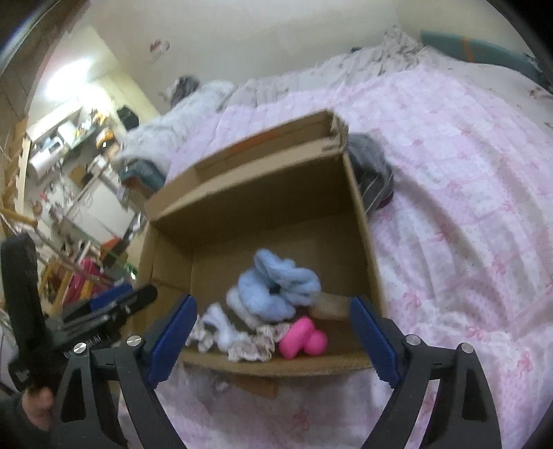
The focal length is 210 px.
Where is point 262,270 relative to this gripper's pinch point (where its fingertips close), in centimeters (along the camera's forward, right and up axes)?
(9.8, -1.4, 0.4)

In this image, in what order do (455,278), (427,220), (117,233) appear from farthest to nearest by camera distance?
(117,233) → (427,220) → (455,278)

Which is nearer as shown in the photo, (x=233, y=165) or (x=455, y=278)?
(x=455, y=278)

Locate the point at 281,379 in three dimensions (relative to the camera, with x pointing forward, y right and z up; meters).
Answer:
(0.189, 0.007, -0.146)

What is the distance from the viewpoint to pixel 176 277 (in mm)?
303

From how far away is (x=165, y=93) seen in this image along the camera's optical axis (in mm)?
949

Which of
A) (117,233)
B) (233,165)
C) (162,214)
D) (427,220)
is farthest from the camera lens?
(117,233)

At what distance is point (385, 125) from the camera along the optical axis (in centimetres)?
35.8

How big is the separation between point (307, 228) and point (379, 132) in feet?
0.883

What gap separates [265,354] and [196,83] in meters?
1.354

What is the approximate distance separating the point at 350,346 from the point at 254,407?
125mm

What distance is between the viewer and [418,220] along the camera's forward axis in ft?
0.751

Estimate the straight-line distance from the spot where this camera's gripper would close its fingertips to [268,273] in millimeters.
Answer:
82

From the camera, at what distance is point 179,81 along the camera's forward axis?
90.6 centimetres

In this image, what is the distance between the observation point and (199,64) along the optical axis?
3.646 ft

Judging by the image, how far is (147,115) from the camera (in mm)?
2566

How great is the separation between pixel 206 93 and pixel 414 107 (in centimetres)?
100.4

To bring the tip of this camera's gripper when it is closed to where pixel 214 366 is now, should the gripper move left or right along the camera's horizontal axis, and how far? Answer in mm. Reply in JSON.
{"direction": "left", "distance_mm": 52}

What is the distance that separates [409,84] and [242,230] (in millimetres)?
694

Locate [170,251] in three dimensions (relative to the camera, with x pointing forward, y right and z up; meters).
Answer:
(0.303, -0.162, -0.019)

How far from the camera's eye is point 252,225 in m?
0.291

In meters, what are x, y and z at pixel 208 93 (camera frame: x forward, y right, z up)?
(0.902, -0.351, 0.782)

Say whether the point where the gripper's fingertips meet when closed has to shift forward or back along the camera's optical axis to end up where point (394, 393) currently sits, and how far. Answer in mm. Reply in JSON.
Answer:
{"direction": "back", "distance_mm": 82}

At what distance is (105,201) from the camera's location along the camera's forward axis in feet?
6.446

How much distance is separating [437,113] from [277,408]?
1.986 ft

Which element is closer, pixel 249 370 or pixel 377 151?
pixel 249 370

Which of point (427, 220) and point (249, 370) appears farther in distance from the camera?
point (427, 220)
